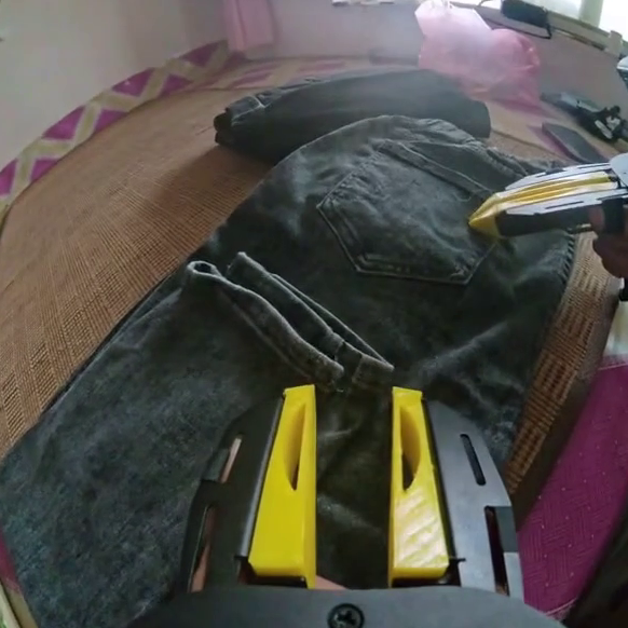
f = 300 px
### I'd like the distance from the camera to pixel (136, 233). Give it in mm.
roughly 448 millimeters

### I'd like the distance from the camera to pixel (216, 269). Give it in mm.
roughly 273 millimeters

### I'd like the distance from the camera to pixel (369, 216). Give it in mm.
roughly 284 millimeters

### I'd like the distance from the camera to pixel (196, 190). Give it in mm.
roughly 488 millimeters

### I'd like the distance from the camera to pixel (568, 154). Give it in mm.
roughly 466 millimeters

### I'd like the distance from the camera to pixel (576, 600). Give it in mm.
roughly 97 millimeters

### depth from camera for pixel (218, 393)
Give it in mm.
roughly 212 millimeters

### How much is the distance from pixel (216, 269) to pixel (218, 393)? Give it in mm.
roughly 116 millimeters

